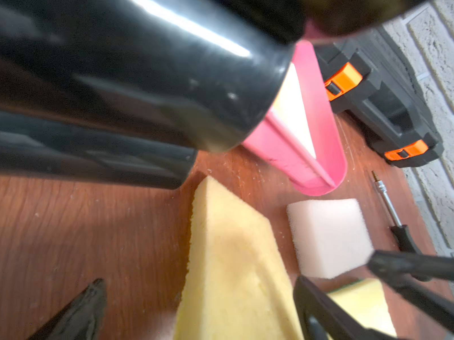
Question: Would a rightward sideways sweep of the gripper, in the camera's view, be the direction that could clip the screwdriver near (399, 230)?
Answer: Yes.

Question: If the image is split into two equal columns numbered 0 and 1 from the right, which holds the screwdriver near (399, 230), column 1 or column 0?
Answer: Column 0.

Question: Would moving the gripper right in the camera's view bring it closer to the white sponge near (331, 240)?
Answer: Yes.

Question: Moving straight at a fixed speed, which of the white sponge near (331, 240) or the screwdriver near (399, 230) would take the camera fewer seconds to touch?
Answer: The white sponge.

